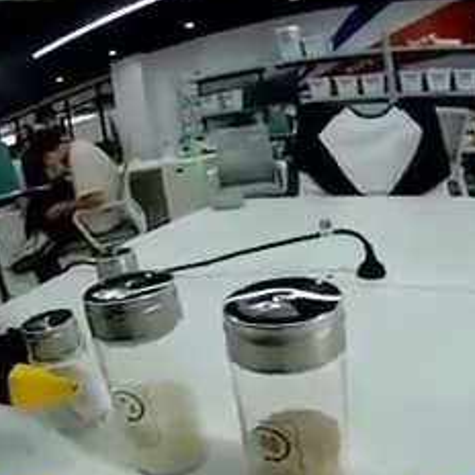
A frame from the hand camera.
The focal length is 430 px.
width of the shiny metal shaker lid at pixel column 283, row 322: 0.05 m
